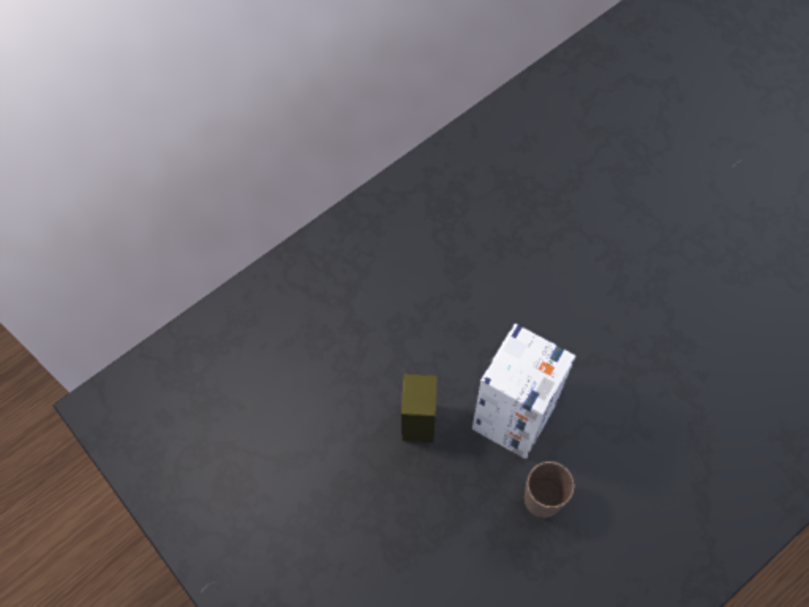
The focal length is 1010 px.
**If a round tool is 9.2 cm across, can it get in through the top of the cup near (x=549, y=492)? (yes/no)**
No.

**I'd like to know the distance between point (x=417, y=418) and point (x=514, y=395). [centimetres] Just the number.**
11.2

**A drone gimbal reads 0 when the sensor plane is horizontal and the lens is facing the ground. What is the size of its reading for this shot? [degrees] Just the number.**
24

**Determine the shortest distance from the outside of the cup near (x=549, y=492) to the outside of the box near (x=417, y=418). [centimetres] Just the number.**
10.3

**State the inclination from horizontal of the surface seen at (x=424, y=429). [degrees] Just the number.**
90

